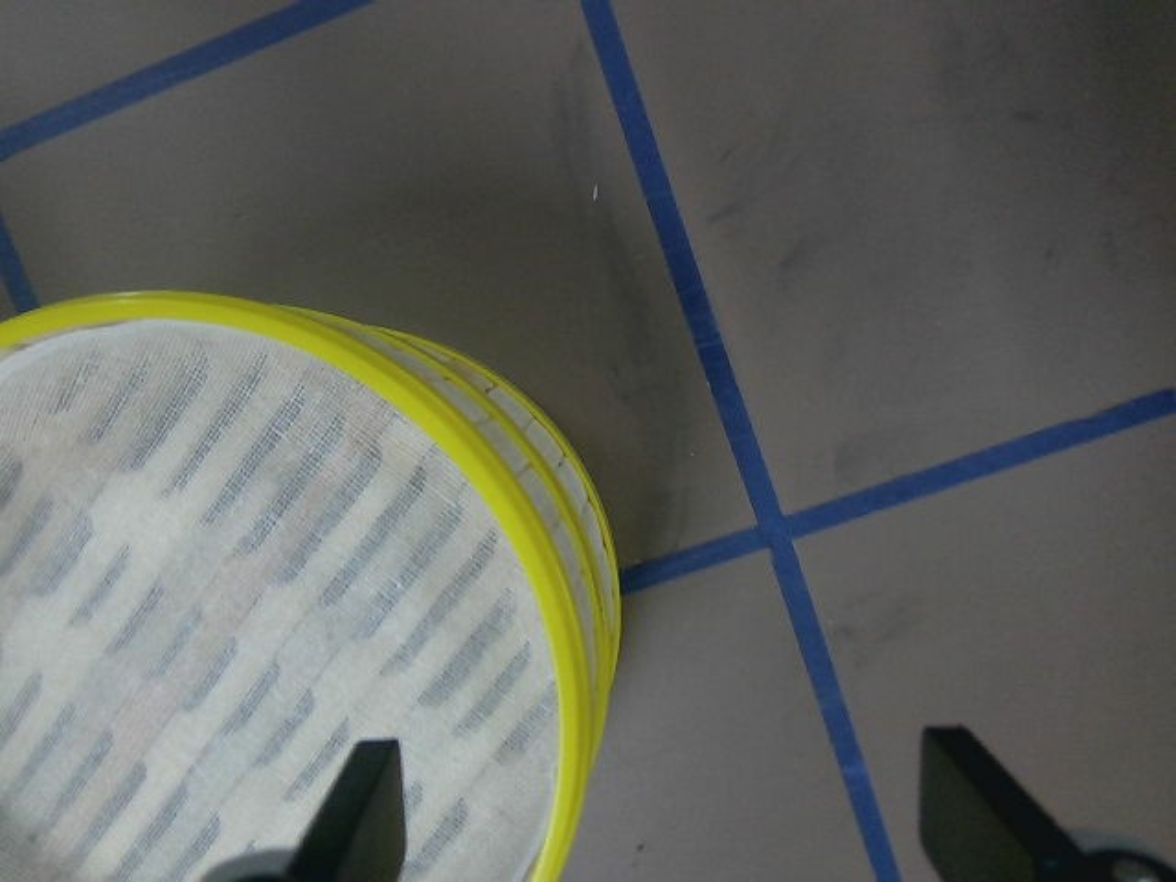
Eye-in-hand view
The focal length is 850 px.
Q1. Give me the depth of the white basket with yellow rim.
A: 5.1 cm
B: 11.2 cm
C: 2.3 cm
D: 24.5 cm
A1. D

